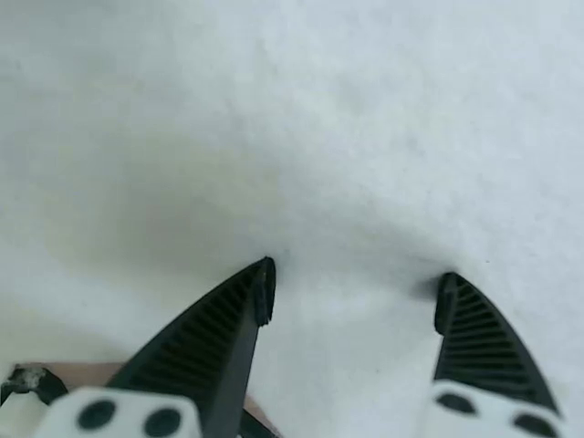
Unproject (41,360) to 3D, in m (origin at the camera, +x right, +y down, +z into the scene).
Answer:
(-0.099, 0.055, 0.159)

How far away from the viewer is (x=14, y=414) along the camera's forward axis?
155mm

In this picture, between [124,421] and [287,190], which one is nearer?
[124,421]

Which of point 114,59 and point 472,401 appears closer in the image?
point 472,401

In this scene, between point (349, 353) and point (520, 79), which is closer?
point (520, 79)

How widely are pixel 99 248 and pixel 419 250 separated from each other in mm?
101

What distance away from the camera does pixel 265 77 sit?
104mm

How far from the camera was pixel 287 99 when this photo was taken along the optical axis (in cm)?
10.6

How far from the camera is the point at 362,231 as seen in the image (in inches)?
4.80

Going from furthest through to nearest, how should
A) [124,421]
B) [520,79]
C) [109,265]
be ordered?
[109,265]
[520,79]
[124,421]

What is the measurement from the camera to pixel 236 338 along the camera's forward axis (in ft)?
0.325

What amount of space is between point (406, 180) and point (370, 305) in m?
0.044

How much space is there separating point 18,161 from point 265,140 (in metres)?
0.073

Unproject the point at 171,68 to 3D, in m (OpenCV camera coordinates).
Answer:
(-0.033, -0.038, 0.105)

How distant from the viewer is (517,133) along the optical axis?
0.105 m

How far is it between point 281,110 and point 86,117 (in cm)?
5.4

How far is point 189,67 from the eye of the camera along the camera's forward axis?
105mm

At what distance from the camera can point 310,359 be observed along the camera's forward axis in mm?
147

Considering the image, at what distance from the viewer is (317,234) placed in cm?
12.4

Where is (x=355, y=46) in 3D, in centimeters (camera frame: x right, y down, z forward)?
(1.3, -4.1, 9.9)

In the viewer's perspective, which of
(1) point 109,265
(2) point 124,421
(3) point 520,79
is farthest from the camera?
(1) point 109,265
